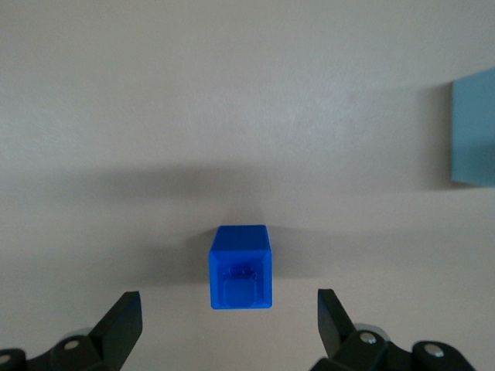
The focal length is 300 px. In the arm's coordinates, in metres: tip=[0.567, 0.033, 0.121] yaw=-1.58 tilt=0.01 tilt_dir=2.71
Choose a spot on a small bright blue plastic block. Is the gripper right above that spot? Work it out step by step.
Small bright blue plastic block: pixel (241, 251)
Spot straight below the gripper: (238, 243)
Gap right in the image ≈ 0.003 m
Gap up in the image ≈ -0.003 m
Image right, in the arm's axes = (cos(yaw), sin(yaw)) = (cos(-1.58), sin(-1.58)) = (-0.009, -1.000)
Image up, in the arm's axes = (-sin(yaw), cos(yaw)) = (1.000, -0.009)
Move = gap right * image right + gap up * image up = 0.003 * (-0.009, -1.000) + (-0.003) * (1.000, -0.009) = (-0.003, -0.003) m
Goal = tip + move = (0.567, 0.033) + (-0.003, -0.003) = (0.564, 0.030) m
Distance to move = sqrt((-0.003)^2 + (-0.003)^2) = 0.004 m
Lined up (within 0.02 m)? 0.004 < 0.02, so yes
